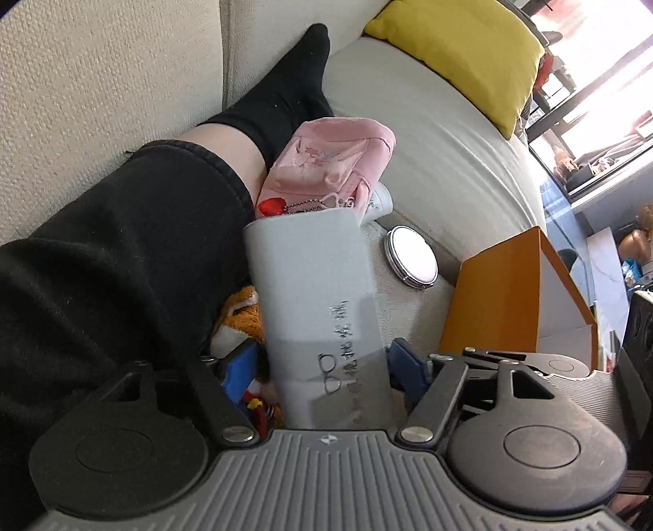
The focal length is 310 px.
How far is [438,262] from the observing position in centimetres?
30.5

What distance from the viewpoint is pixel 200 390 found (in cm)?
7.5

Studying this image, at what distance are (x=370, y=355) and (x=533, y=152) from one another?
2910 millimetres

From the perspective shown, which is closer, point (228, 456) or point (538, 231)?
point (228, 456)

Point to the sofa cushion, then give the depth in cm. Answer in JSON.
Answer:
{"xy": [429, 135], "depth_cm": 38.8}

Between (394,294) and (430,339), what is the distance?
0.057 m

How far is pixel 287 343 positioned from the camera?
0.117 m

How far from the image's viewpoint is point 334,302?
12.0 centimetres

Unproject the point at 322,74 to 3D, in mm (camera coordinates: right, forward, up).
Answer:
(-11, 317, 238)

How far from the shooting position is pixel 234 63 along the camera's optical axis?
0.268m

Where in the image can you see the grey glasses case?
(314, 311)

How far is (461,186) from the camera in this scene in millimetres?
377

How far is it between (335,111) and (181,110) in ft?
0.579

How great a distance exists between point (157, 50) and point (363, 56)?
1.203 feet

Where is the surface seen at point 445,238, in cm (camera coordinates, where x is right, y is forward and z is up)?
(12.8, 32.1, 3.5)

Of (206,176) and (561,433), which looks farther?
(206,176)

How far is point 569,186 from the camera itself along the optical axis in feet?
7.378

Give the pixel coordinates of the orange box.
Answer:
[506, 302]

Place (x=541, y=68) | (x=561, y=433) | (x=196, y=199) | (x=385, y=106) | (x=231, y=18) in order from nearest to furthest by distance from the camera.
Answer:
(x=561, y=433) → (x=196, y=199) → (x=231, y=18) → (x=385, y=106) → (x=541, y=68)

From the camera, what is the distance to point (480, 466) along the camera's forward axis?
4.5cm
